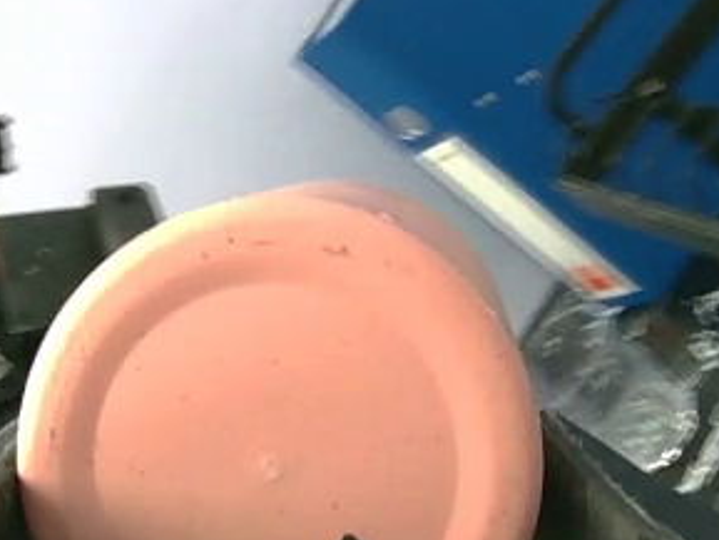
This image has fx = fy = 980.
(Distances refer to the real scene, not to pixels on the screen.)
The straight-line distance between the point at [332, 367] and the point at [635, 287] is 66cm.
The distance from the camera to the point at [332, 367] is 11cm.
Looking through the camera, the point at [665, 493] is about 11cm away.
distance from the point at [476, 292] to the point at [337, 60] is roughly 58cm
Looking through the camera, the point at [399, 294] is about 11cm away.
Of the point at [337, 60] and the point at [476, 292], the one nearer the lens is the point at [476, 292].
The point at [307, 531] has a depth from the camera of 11cm.
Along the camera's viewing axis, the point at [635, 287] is 73cm out.
